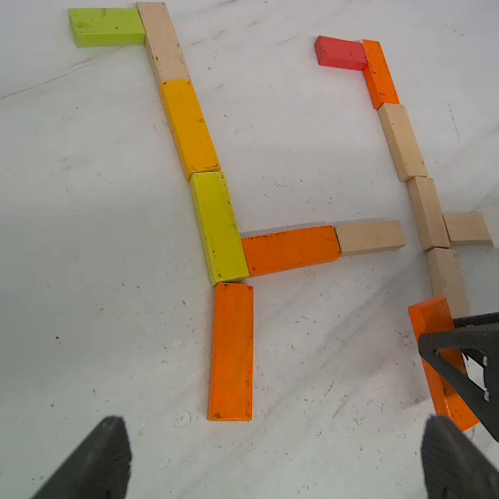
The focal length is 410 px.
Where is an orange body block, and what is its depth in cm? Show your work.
Pixel: (382, 90)
Edges: (367, 40), (386, 103)
Size in the image = sqrt((386 - 367)^2 + (103 - 40)^2) = 66 px
Real size: about 8.2 cm
Distance from the camera = focal length * real size / size in the image = 410 * 8.2 / 66 = 50.9 cm
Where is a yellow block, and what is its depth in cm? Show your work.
Pixel: (208, 183)
Edges: (206, 171), (230, 281)
Size in the image = sqrt((230 - 206)^2 + (281 - 171)^2) = 113 px
Real size: about 8.8 cm
Distance from the camera = focal length * real size / size in the image = 410 * 8.8 / 113 = 31.9 cm
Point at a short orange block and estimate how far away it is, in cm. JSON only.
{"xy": [309, 246], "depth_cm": 35.3}
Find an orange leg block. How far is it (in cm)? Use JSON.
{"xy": [430, 314], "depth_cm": 31.2}
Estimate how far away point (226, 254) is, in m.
0.32
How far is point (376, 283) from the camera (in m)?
0.38
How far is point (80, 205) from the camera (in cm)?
30.9
